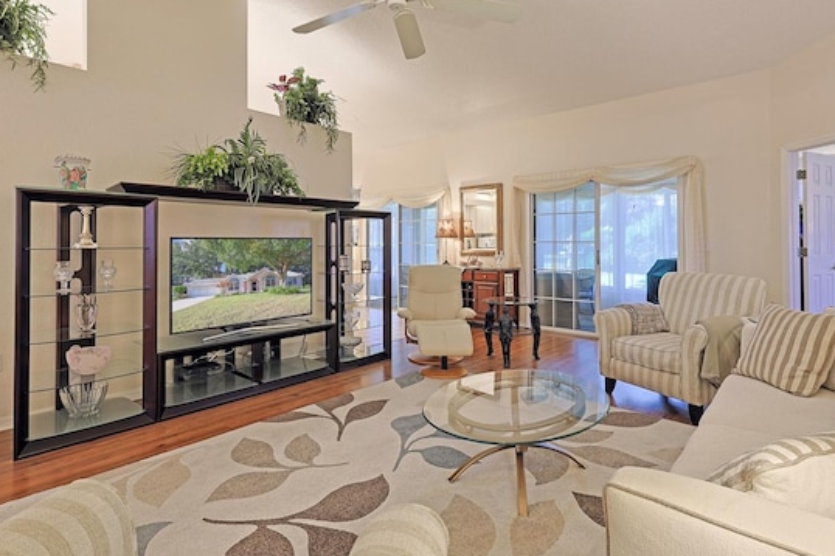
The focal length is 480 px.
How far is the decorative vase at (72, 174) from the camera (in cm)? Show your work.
Opposite edges: (54, 162), (91, 162)
Real size ≈ 24.6 cm
Size in pixels = 91 - 54 = 37 px
Depth = focal length · real size / size in pixels = 480 · 24.6 / 37 = 319.1 cm
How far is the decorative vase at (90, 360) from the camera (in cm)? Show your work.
Opposite edges: (65, 357), (109, 357)
Real size ≈ 28.0 cm
Size in pixels = 109 - 65 = 44 px
Depth = focal length · real size / size in pixels = 480 · 28.0 / 44 = 305.5 cm
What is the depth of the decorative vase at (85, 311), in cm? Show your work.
Opposite edges: (86, 293), (87, 334)
Real size ≈ 26.9 cm
Size in pixels = √((87 - 86)² + (334 - 293)²) = 41 px
Depth = focal length · real size / size in pixels = 480 · 26.9 / 41 = 314.9 cm
